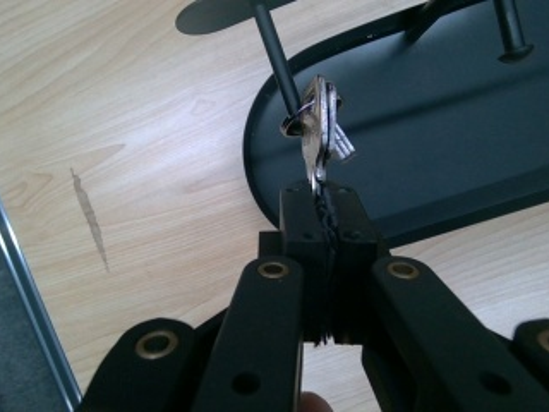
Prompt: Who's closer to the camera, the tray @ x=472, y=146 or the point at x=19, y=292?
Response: The tray @ x=472, y=146, by the look of it.

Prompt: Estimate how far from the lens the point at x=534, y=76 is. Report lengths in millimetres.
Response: 266mm or so.

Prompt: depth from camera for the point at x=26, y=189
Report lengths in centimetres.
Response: I'd estimate 32.5cm.

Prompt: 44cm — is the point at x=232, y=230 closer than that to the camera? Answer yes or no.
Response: Yes.

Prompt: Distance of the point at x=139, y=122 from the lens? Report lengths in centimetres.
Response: Depth: 30.7cm.

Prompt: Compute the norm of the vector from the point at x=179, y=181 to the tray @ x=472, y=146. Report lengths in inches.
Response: roughly 9.1in

